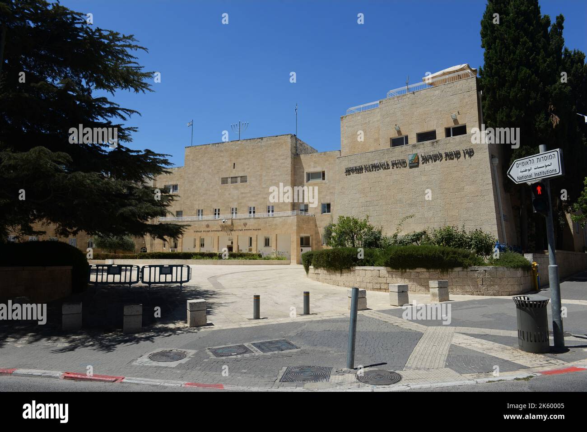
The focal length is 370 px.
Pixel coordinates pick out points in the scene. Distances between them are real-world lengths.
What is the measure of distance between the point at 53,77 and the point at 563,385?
15564 millimetres

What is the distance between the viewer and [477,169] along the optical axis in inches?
738

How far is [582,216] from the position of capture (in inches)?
679

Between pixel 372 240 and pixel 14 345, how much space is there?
15.4m

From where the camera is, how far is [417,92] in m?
23.0

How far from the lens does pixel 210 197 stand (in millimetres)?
44875

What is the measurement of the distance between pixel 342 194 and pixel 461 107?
27.8 feet

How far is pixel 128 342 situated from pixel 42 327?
304 cm

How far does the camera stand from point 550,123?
1875 cm

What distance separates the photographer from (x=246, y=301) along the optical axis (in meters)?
13.4

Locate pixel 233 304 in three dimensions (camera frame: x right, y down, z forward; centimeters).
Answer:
(-206, 307, 1275)

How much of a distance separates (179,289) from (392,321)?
9625 millimetres

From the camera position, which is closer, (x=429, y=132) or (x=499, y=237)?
(x=499, y=237)

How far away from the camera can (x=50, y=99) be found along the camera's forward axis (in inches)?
436

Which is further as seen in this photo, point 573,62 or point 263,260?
point 263,260

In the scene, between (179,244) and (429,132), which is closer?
(429,132)

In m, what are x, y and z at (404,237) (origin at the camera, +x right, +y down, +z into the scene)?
(5.83, 1.14, 19.45)

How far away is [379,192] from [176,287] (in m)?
12.6

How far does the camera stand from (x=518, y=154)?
19.2 metres

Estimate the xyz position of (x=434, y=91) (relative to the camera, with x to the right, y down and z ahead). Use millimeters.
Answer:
(8455, -7491, 22219)

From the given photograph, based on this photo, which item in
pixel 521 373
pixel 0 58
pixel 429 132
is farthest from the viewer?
pixel 429 132

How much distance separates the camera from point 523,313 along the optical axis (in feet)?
22.8

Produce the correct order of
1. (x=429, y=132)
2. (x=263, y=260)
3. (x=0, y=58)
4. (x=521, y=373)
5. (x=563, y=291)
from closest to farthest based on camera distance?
(x=521, y=373) → (x=0, y=58) → (x=563, y=291) → (x=429, y=132) → (x=263, y=260)
